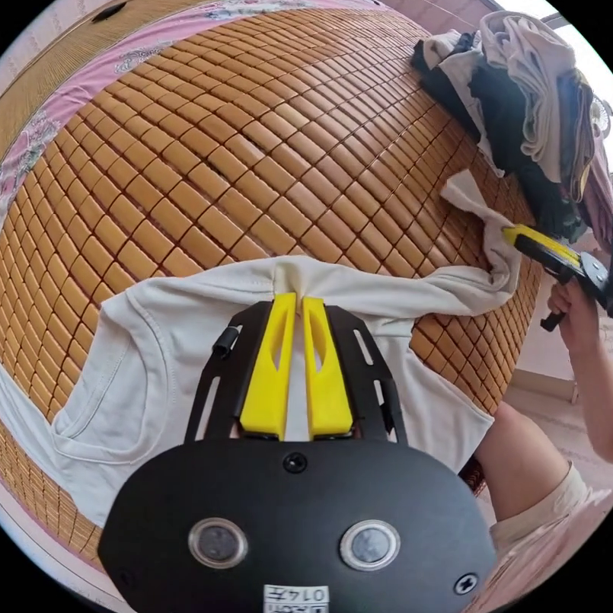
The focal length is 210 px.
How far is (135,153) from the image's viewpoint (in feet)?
0.56

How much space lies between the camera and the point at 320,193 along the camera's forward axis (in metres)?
0.24

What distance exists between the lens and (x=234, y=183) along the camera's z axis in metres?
0.21

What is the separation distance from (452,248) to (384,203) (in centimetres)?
14.8

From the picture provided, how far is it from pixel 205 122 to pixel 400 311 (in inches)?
13.77

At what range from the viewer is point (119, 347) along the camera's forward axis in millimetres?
179

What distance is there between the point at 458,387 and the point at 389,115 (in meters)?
0.50

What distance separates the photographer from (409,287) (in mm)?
258

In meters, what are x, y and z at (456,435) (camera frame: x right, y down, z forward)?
(0.296, 0.261, 0.321)

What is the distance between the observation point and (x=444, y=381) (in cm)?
28.9

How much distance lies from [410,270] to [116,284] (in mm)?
368

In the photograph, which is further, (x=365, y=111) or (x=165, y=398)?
(x=365, y=111)

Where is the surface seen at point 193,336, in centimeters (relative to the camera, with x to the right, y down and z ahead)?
(-11.7, 3.3, 20.5)

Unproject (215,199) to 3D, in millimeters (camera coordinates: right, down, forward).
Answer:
(-101, -117, 207)

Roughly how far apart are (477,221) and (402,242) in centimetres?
22.4

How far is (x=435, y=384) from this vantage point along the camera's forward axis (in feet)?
0.93

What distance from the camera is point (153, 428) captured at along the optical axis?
18.4 centimetres

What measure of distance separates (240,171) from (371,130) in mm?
218

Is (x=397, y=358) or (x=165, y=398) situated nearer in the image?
(x=165, y=398)

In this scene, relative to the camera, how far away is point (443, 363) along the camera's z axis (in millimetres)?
300

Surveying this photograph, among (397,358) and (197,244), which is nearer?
(197,244)
